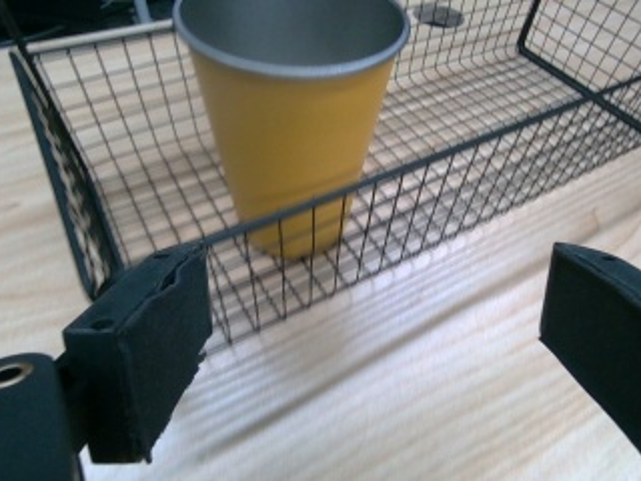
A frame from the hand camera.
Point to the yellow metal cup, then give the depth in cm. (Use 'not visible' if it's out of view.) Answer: <295, 111>, 14.5 cm
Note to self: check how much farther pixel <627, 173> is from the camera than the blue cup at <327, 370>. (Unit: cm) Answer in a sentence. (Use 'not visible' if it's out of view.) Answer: not visible
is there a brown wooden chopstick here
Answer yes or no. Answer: no
